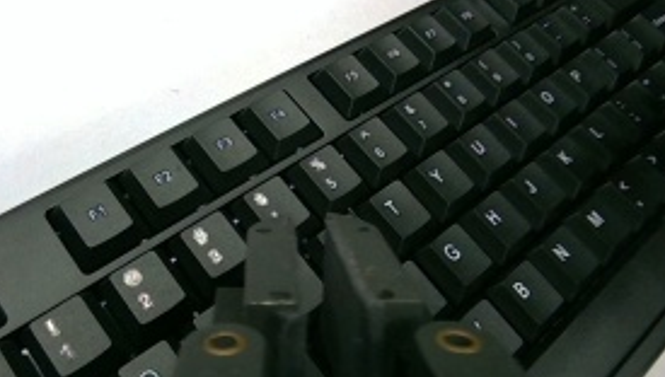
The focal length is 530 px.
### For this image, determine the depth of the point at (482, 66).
18.3 centimeters

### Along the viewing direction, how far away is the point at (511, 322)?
13.9 centimeters

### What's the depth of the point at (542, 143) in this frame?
17.7 centimeters

